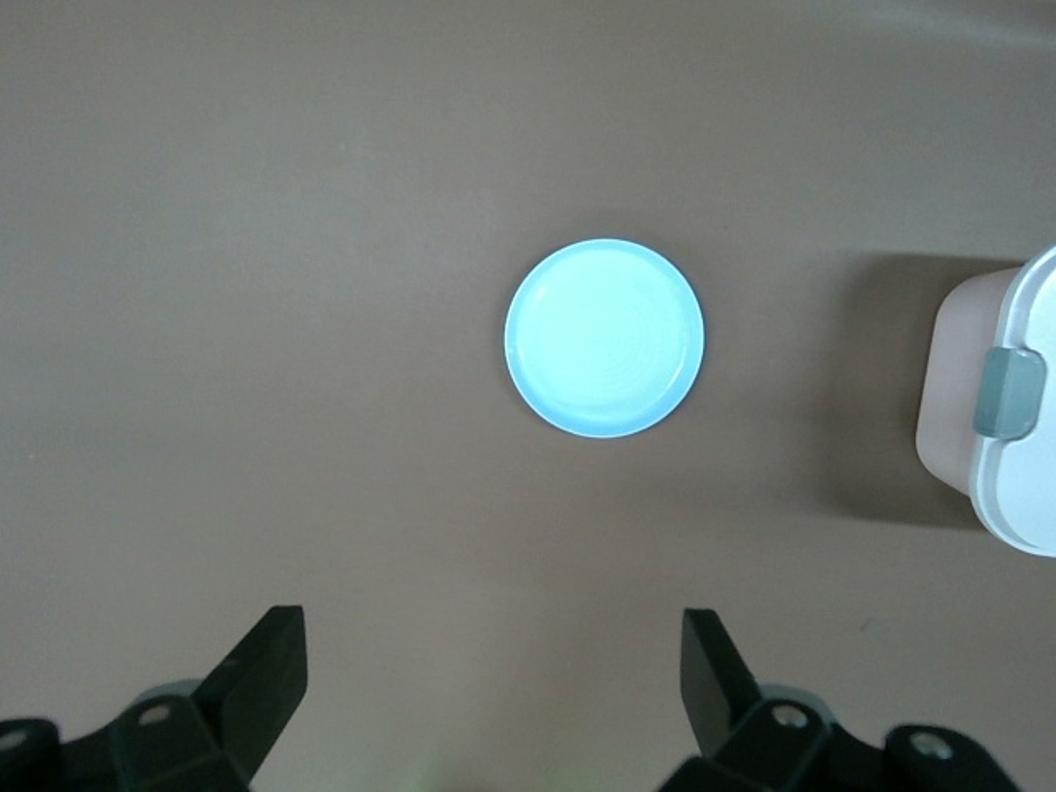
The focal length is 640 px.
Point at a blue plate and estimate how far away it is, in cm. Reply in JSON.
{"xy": [603, 320], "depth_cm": 60.5}
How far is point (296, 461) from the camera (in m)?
0.653
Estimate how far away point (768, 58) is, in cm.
57.2
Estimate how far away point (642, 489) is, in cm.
63.7
